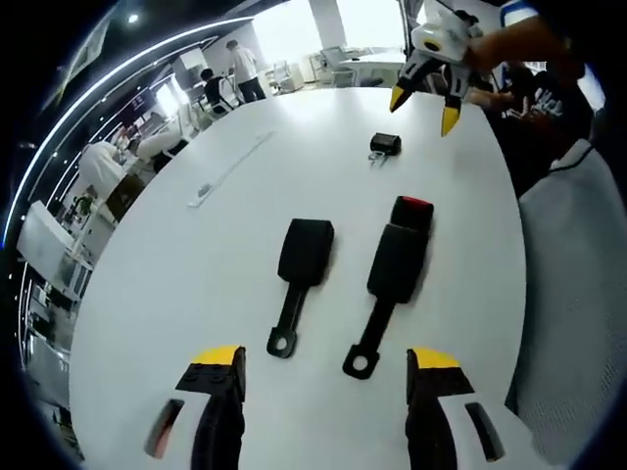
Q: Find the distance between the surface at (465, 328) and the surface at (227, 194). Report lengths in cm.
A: About 42.2 centimeters, straight-line.
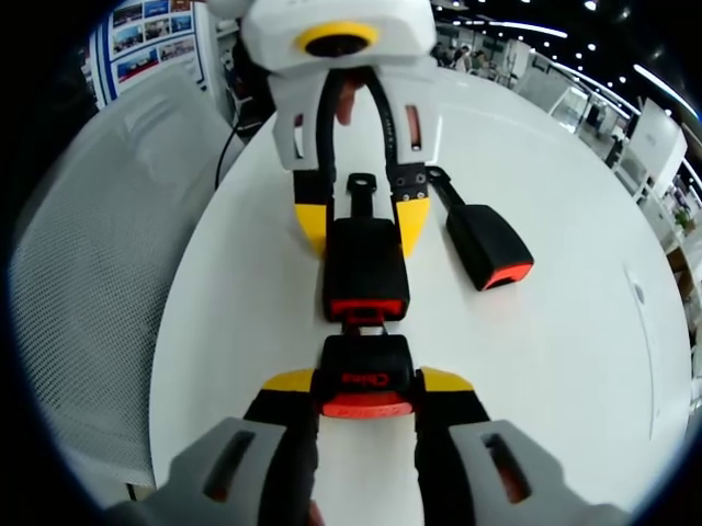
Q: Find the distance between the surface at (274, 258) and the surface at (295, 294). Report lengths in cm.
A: About 3.7 centimeters, straight-line.
